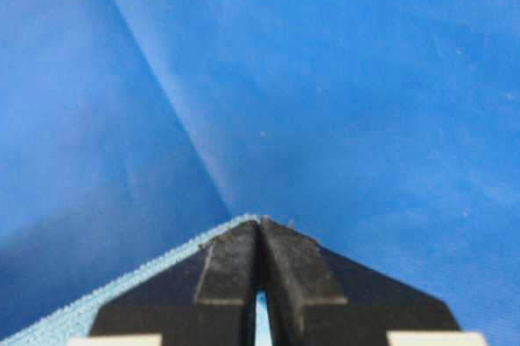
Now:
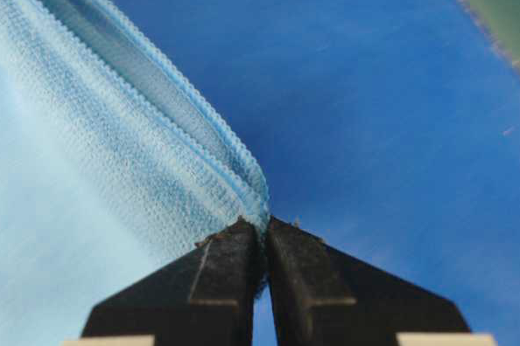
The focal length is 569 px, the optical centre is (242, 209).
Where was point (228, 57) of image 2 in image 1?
hidden
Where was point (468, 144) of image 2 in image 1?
out of view
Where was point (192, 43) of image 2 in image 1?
hidden
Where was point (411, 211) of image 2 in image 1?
out of view
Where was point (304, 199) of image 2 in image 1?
out of view
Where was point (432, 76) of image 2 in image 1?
out of view
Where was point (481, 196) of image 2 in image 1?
out of view
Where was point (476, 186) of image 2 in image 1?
out of view
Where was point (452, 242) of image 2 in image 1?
out of view
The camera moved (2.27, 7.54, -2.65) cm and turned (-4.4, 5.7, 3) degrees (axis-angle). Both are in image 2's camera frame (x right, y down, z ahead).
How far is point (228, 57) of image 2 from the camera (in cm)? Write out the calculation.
Match in image 1: hidden, so can't triangulate
Depth ≈ 26.3 cm
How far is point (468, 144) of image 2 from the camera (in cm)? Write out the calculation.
Match in image 1: out of view, so can't triangulate
Depth ≈ 26.9 cm
